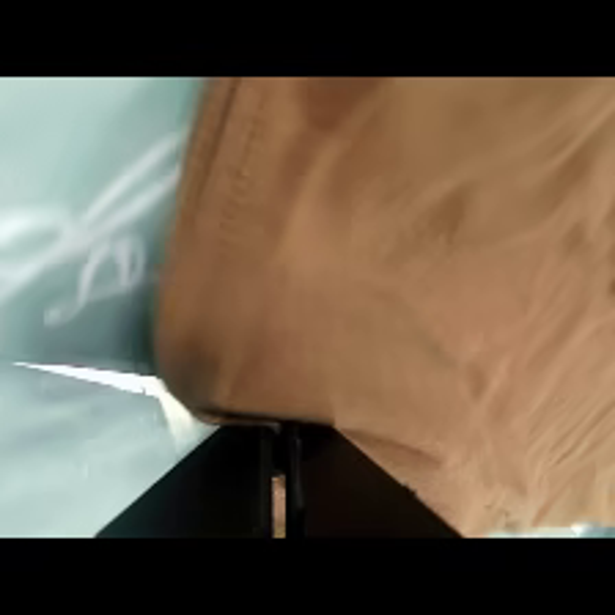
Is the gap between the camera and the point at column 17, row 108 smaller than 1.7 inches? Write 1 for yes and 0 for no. 0
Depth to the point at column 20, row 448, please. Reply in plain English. Somewhere near 6 inches.
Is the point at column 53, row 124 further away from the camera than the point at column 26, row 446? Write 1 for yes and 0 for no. 0
